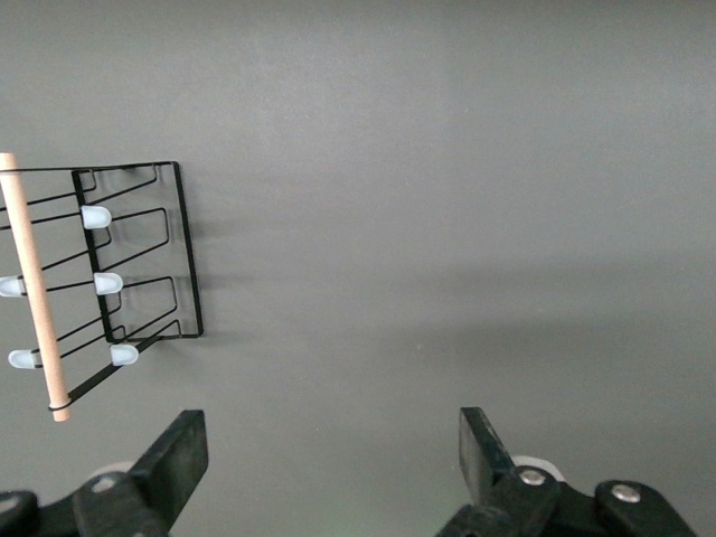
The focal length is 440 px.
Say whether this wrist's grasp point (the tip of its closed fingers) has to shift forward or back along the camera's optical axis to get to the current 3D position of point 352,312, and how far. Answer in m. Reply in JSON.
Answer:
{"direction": "forward", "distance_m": 0.387}

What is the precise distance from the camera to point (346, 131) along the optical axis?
502 mm

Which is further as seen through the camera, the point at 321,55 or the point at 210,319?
the point at 210,319

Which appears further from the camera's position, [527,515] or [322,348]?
[322,348]

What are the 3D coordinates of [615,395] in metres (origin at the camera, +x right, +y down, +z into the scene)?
(0.327, 0.157, 0.553)

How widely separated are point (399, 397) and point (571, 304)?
0.25m

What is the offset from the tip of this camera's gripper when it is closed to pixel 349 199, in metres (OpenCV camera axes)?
(-0.004, -0.150, 0.356)

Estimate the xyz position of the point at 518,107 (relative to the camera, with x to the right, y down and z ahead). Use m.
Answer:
(0.177, -0.186, 0.485)

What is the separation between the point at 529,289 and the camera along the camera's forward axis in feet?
1.74

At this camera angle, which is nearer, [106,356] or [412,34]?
[412,34]

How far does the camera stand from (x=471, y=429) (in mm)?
134

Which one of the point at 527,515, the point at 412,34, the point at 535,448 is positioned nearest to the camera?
the point at 527,515

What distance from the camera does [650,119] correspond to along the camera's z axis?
0.48m

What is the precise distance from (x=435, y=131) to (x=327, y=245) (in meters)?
0.18

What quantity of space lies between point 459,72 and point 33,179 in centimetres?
53.6

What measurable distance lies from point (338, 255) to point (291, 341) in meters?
0.13

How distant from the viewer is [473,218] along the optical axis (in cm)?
51.5

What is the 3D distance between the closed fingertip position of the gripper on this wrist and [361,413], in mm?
436

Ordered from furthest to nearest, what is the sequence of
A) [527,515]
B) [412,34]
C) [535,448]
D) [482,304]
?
[535,448] → [482,304] → [412,34] → [527,515]

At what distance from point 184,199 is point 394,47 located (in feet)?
1.00

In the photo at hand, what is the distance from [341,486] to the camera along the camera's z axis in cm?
60.9

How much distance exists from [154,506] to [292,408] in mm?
485

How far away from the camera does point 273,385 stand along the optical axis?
0.58 meters

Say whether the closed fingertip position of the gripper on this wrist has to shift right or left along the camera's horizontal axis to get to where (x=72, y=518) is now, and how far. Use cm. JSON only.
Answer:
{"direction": "left", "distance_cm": 5.7}

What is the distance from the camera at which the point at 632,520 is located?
8.8 cm

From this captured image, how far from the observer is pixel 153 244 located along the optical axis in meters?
0.55

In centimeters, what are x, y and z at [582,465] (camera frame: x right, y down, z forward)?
(29.7, 25.9, 57.7)
